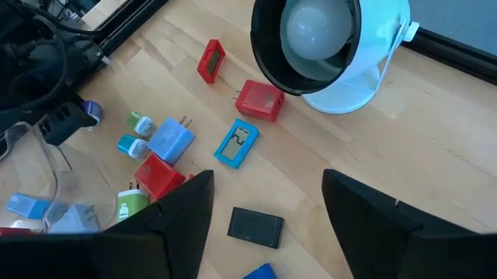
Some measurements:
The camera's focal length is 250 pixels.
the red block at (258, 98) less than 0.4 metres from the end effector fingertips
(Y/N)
Y
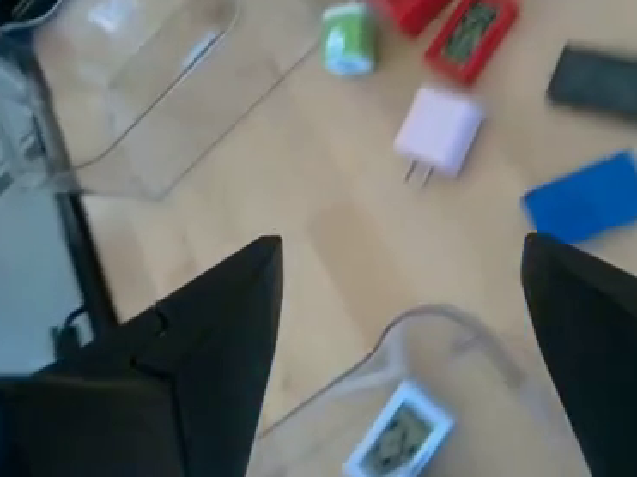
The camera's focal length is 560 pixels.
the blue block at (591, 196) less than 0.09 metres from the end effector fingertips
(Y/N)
N
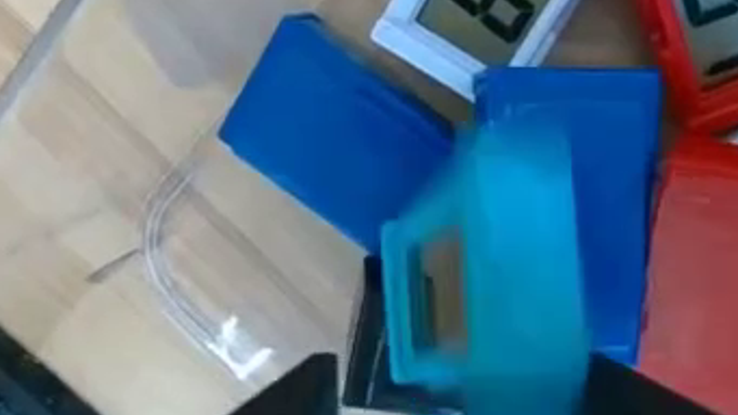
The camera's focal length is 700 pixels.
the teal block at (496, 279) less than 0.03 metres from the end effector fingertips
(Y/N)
Y
